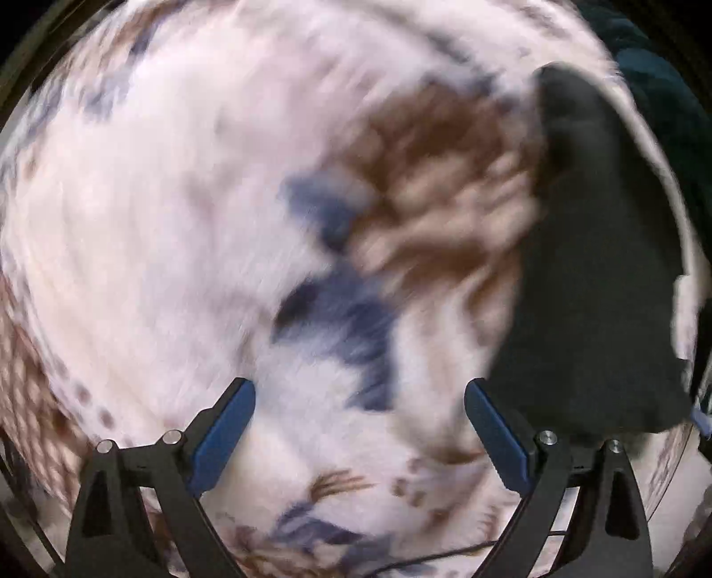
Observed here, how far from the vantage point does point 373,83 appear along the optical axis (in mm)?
127

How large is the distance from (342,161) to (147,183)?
111 millimetres

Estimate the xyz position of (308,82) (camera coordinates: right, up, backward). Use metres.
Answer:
(-0.030, 0.131, -0.122)

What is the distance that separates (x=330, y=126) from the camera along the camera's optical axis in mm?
121

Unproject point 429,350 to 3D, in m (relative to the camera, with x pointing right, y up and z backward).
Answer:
(0.031, -0.022, -0.116)

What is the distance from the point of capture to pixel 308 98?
0.121 meters

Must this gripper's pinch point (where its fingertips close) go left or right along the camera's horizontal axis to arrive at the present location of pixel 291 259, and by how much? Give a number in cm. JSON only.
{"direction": "left", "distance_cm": 2.8}

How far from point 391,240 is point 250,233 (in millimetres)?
63

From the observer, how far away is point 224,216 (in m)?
0.110

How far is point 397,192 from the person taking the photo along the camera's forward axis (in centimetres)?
12.2

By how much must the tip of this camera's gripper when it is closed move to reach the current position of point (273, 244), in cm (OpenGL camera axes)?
(-3.7, 5.9, 1.8)

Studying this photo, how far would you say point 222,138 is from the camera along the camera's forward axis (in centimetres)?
11.4

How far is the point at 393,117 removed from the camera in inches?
4.97

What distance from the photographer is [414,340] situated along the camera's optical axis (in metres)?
0.116

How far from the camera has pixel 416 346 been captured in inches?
4.55

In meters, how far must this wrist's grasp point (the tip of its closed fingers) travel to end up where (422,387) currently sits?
0.033

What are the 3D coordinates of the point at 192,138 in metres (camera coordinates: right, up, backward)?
(-0.093, 0.091, -0.112)

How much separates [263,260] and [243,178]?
4.4 cm

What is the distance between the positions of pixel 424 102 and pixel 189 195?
0.143 meters

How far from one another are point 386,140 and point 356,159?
2.2 cm

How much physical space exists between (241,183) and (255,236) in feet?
0.097
